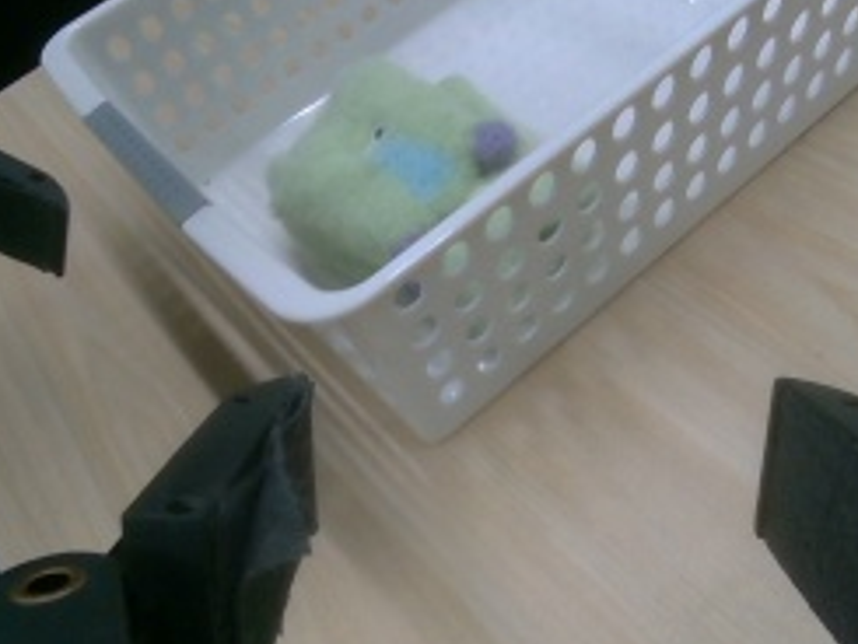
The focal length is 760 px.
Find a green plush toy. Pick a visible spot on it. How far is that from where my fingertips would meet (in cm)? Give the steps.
Where the fingertips would meet: pixel (528, 418), depth ≈ 11.2 cm
Green plush toy: pixel (411, 138), depth ≈ 25.0 cm
Ahead = object depth − fingertip depth = 25.0 − 11.2 = 13.8 cm
Right of the fingertips ≈ -2.7 cm
Down from the fingertips ≈ -8.4 cm
Distance = √(ahead² + right² + down²) = √(13.8² + (-2.7)² + (-8.4)²) = 16.4 cm
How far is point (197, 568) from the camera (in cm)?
6.6
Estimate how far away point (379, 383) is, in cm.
21.0
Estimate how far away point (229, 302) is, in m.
0.302
